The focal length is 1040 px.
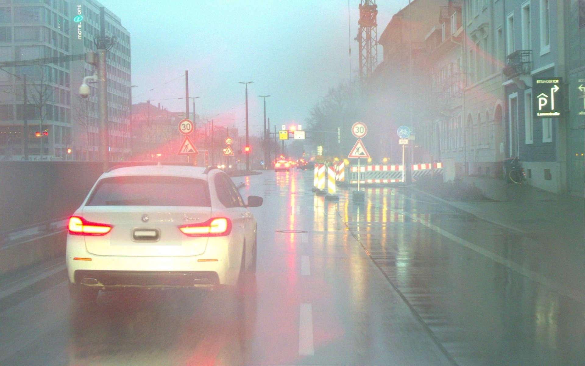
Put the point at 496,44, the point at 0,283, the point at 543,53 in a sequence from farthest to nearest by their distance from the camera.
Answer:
the point at 496,44
the point at 543,53
the point at 0,283

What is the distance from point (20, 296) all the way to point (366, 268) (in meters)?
30.8

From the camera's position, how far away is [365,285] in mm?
39737

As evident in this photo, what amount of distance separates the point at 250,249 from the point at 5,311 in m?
2.55

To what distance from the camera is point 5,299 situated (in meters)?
10.2

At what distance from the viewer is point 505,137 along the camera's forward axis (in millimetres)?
52797

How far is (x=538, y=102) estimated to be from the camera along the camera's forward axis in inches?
1774

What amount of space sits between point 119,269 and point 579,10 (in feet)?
105

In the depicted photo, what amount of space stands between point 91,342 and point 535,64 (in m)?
38.2

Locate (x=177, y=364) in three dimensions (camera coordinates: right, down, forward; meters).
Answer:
(-1.03, 1.67, 9.50)

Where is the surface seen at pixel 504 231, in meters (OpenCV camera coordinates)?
(10.83, 2.64, 52.94)

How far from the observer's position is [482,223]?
158ft

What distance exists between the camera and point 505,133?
52.8 metres

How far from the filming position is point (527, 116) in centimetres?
4866

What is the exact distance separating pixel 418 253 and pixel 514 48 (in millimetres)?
10567

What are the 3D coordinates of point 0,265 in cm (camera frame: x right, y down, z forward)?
(-321, 95, 1157)

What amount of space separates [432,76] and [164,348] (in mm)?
40186

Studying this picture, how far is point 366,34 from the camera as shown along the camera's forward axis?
3937 cm

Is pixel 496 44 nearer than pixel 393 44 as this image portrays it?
No

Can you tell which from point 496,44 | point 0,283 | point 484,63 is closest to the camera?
point 0,283

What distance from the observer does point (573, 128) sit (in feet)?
128

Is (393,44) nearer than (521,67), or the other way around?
(393,44)
